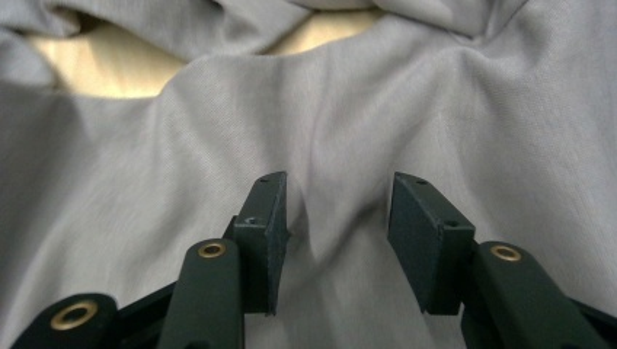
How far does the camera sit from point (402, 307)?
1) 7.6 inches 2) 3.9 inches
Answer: 2
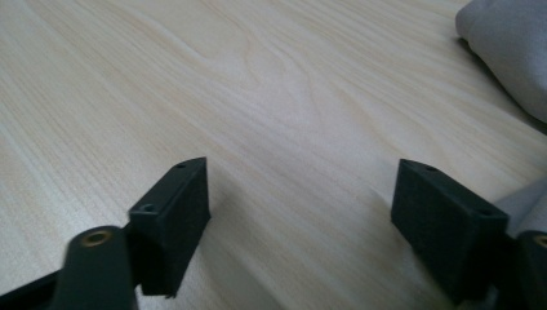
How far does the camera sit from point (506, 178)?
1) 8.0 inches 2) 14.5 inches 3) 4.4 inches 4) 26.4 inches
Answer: 3
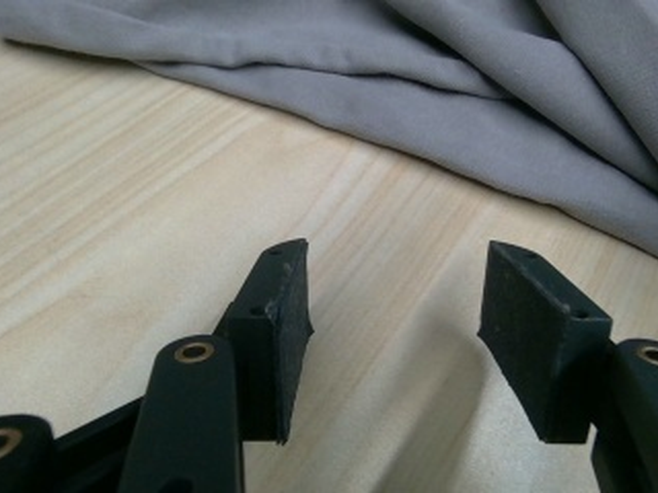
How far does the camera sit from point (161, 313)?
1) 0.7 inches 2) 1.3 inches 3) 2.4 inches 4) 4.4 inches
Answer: 4
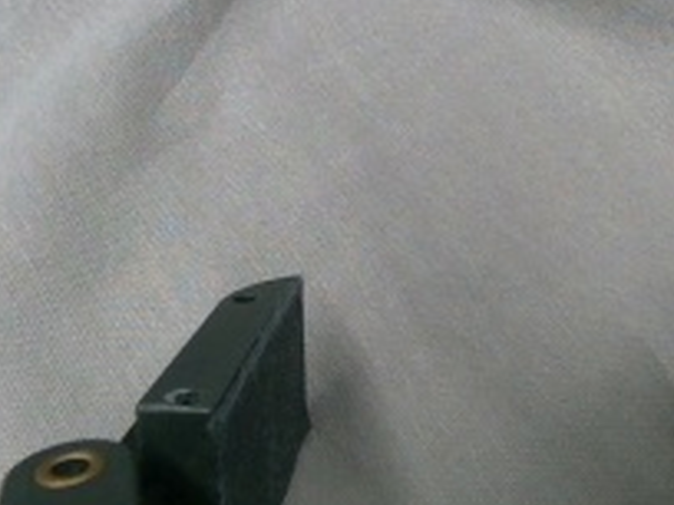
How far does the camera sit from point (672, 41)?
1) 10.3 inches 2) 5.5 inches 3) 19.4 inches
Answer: 2
